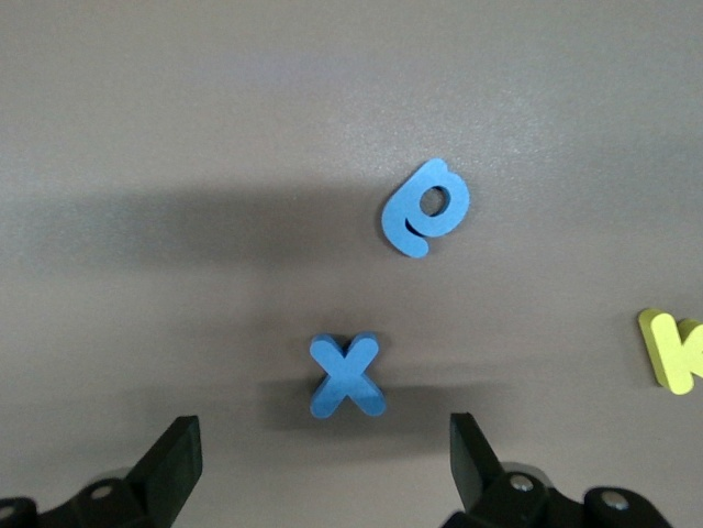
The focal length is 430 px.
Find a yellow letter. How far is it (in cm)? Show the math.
Location: (672, 350)
Endpoints: (670, 315), (670, 391)
Size in pixels = 391 − 315 = 76 px
True size ≈ 2.9 cm
Distance = focal length × true size ÷ size in pixels = 430 × 2.9 ÷ 76 = 16.4 cm
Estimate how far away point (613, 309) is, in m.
0.16
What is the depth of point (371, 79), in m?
0.15
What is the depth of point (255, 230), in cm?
15.9
